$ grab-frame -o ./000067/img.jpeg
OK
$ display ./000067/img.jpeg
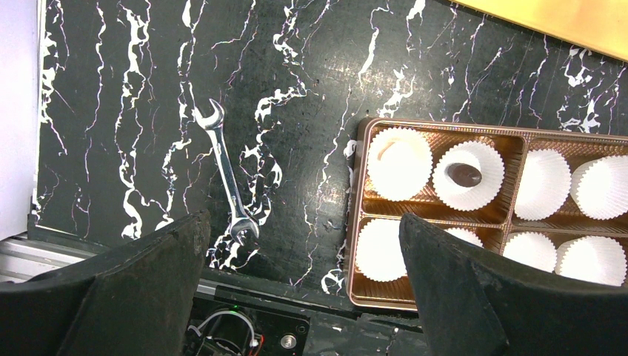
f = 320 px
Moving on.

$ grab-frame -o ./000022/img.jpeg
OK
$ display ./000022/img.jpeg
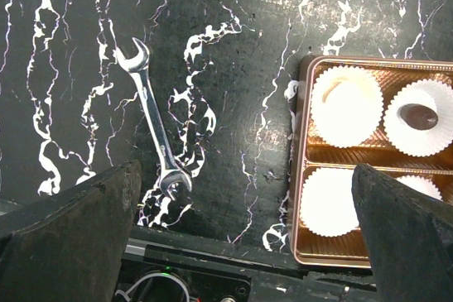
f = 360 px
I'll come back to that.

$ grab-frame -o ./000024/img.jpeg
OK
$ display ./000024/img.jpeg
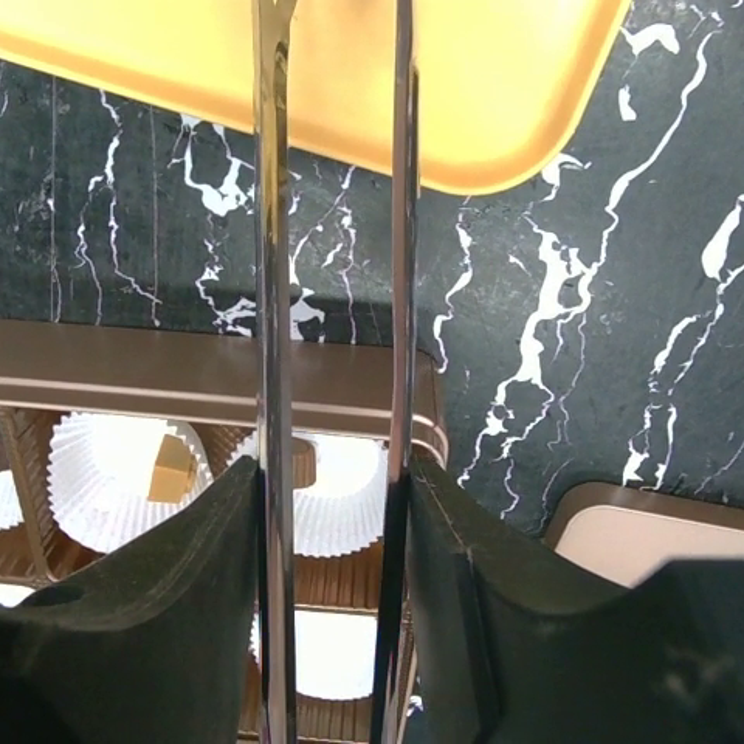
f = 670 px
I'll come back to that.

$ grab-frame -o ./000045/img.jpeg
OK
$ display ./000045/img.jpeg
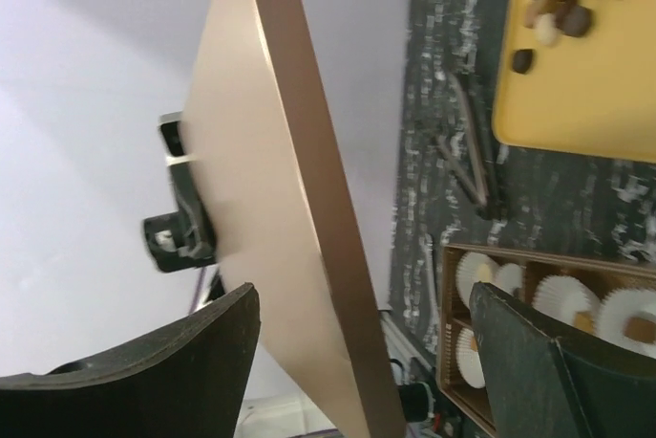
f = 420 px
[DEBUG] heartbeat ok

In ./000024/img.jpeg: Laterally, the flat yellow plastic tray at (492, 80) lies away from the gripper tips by 5.3 cm right.
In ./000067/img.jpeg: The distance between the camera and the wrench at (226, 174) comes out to 37.5 cm.
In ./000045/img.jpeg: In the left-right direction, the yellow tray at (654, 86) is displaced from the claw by 22.8 cm right.
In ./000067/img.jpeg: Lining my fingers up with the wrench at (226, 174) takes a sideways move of 9.4 cm left.
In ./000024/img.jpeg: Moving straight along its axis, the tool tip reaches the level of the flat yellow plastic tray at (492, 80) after 13.3 cm.
